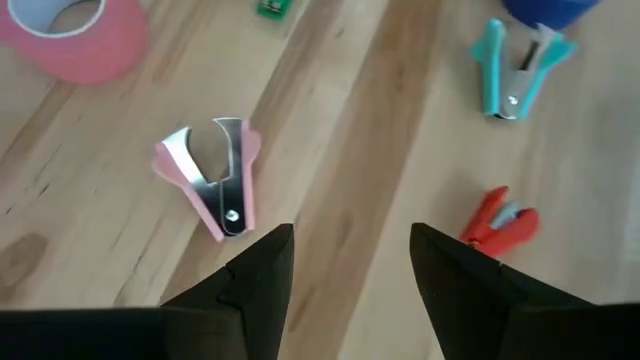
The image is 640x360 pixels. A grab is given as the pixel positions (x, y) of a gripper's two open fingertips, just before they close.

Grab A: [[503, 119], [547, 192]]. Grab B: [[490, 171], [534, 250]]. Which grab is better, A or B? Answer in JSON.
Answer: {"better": "B", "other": "misses"}

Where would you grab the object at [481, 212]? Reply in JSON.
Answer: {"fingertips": [[458, 198], [533, 252]]}

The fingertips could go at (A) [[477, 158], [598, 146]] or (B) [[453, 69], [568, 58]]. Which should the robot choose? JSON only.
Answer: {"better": "B", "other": "misses"}

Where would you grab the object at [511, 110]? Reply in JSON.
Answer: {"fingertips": [[467, 79], [560, 67]]}

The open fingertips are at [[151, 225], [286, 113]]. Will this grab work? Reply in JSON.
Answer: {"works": true}

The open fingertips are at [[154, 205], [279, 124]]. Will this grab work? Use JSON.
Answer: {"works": true}

